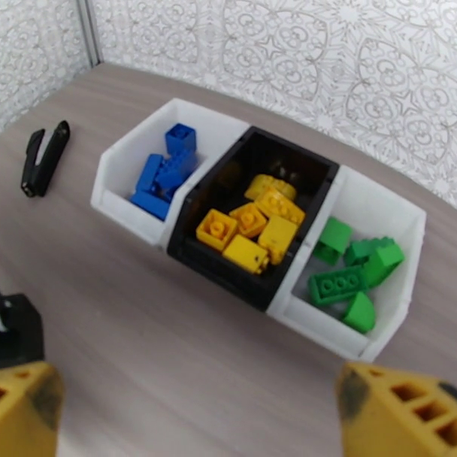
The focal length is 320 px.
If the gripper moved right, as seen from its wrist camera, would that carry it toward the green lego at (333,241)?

yes

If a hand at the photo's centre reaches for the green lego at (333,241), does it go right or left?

right

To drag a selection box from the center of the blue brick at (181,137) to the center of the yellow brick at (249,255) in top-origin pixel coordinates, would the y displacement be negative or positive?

positive

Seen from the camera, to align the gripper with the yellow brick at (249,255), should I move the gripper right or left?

right

